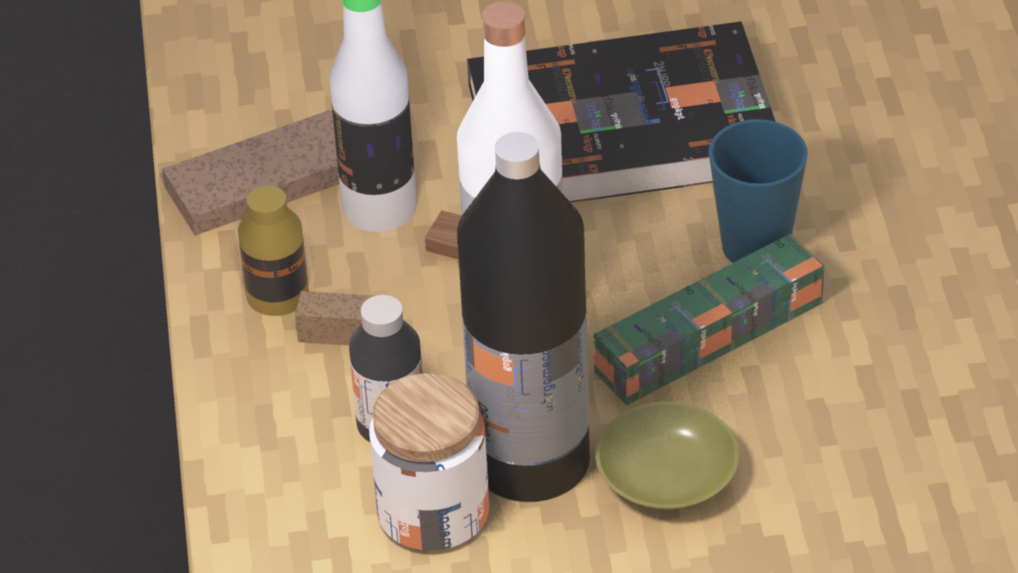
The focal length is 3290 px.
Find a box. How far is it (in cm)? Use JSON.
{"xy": [328, 316], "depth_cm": 250.0}
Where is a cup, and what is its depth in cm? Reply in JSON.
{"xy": [756, 183], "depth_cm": 248.7}
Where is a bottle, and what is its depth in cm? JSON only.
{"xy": [272, 253], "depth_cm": 249.7}
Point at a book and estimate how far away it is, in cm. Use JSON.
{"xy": [643, 105], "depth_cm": 265.9}
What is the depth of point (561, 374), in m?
2.317
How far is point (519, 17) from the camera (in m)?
2.323
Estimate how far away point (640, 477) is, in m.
2.408
